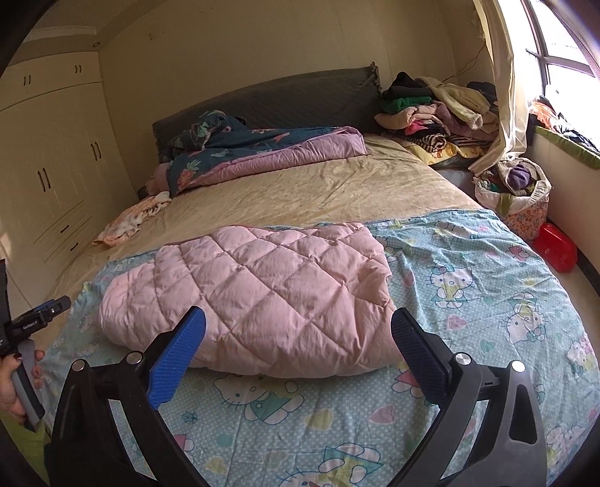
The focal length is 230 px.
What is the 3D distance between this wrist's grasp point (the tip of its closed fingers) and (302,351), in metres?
0.128

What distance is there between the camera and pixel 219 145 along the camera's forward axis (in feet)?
4.433

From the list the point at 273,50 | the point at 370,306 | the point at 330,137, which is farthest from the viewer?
the point at 273,50

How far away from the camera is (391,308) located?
0.809 feet

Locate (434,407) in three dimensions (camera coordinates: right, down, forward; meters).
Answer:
(0.154, 0.183, 0.178)

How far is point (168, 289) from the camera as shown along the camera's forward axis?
322 mm

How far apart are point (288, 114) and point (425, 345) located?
1.978 metres

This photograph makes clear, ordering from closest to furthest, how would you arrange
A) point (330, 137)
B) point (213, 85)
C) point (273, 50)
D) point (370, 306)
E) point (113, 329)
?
point (370, 306)
point (113, 329)
point (330, 137)
point (273, 50)
point (213, 85)

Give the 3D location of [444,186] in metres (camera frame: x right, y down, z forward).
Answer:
(0.514, -0.210, 0.674)

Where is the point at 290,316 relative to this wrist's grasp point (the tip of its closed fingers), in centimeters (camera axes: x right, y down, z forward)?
(-1.0, 4.6, 13.1)

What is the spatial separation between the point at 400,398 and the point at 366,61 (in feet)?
7.757

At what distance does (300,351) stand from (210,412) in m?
0.171

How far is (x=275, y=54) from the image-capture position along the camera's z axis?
156.5cm

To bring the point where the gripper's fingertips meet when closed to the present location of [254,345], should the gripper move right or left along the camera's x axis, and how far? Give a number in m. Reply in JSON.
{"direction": "left", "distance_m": 0.052}

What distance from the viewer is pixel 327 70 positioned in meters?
1.603

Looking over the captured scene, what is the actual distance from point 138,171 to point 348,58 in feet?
8.631

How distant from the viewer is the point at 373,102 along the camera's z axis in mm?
1577

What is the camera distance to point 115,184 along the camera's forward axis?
6.681 ft

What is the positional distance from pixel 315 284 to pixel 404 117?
1461 millimetres

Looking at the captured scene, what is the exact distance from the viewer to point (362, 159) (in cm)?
104.1

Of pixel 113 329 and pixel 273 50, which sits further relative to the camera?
pixel 273 50

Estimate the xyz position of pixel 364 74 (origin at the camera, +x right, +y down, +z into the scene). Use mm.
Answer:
(560, -1459, 1502)

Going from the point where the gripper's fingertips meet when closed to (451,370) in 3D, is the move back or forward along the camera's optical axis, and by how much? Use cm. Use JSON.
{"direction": "back", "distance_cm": 7.0}

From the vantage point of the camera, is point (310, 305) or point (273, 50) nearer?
point (310, 305)

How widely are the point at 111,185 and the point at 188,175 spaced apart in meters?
1.719

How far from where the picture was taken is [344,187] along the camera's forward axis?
79.7cm

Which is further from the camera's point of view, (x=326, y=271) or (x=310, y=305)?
(x=326, y=271)
